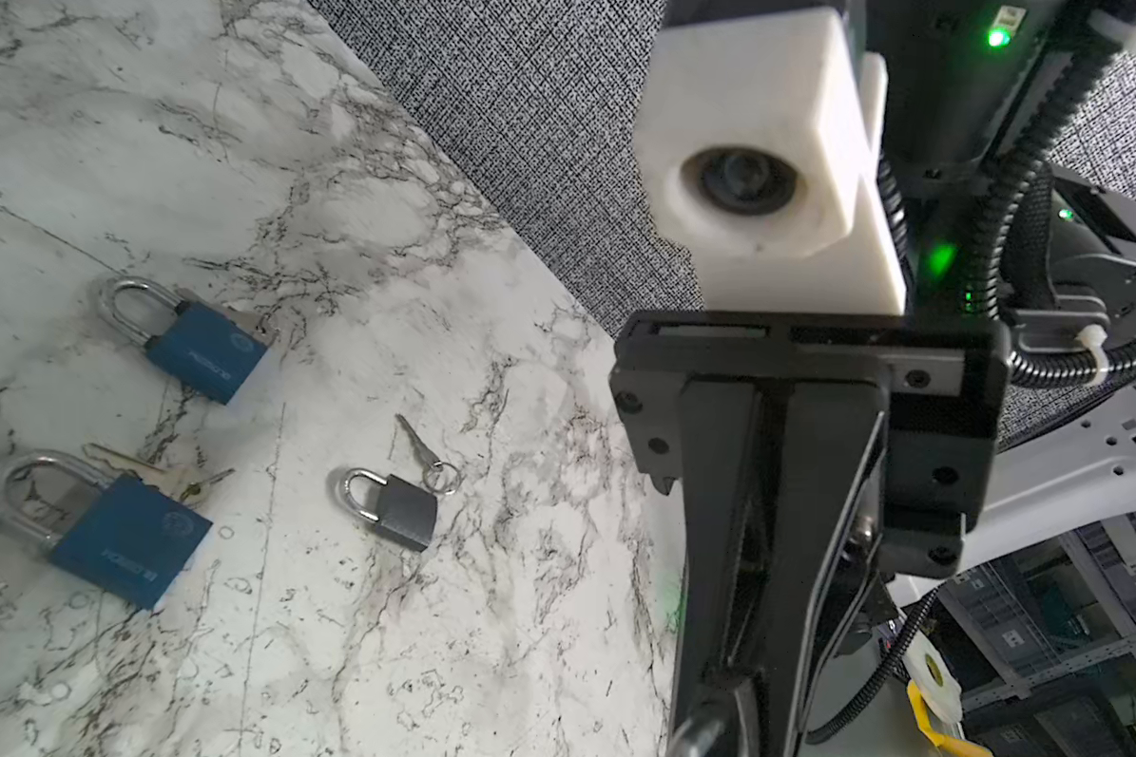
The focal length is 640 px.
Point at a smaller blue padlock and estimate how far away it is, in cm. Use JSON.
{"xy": [208, 350], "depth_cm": 28.5}
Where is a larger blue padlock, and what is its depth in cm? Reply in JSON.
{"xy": [132, 539], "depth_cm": 22.9}
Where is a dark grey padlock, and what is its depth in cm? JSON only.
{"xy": [404, 516], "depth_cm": 32.8}
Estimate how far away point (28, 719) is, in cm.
19.6
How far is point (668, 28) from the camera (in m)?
0.102
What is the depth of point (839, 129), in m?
0.099
